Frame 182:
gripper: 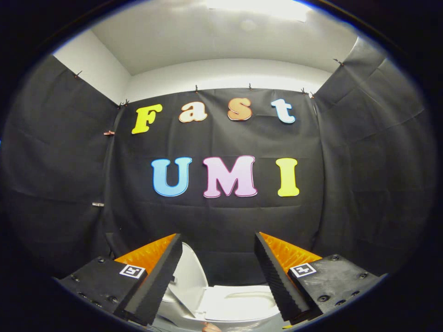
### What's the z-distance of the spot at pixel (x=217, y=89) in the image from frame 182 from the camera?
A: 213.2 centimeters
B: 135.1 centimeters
B

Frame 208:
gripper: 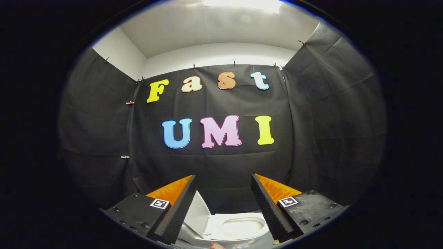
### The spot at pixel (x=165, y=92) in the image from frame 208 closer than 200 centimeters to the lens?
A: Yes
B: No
A

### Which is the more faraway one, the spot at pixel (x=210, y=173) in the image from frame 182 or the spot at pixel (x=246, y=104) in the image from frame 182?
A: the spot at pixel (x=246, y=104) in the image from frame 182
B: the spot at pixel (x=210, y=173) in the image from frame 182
A

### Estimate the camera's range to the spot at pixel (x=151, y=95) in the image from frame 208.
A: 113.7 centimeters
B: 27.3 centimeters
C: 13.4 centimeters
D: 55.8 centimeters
A

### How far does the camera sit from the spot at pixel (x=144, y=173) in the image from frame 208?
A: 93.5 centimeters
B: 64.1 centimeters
A

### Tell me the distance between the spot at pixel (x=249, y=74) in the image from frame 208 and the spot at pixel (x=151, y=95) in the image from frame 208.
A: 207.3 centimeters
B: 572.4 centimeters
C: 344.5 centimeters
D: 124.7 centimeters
D

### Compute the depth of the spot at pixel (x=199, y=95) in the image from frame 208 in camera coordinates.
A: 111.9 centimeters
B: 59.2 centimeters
A

